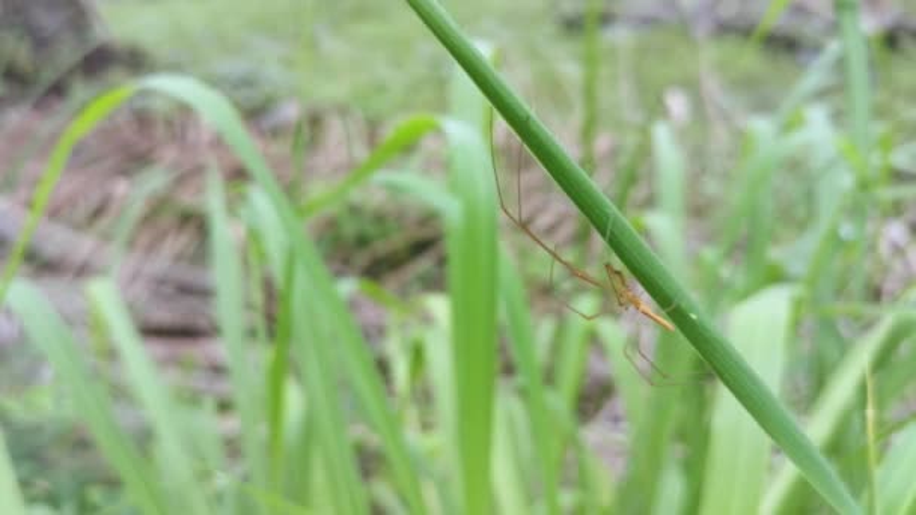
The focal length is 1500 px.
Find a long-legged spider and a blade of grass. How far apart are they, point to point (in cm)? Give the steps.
Long-legged spider: at (583, 276), depth ≈ 24.1 cm
Blade of grass: at (374, 161), depth ≈ 39.2 cm
Gap across the image ≈ 5.0 cm
Depth gap = 39.2 - 24.1 = 15.1 cm
Straight-line distance = sqrt(gap across the image^2 + depth gap^2) = sqrt(5.0^2 + 15.1^2) = 15.9 cm
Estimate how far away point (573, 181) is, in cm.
21.8
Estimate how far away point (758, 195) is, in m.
0.50
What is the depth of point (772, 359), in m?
0.39
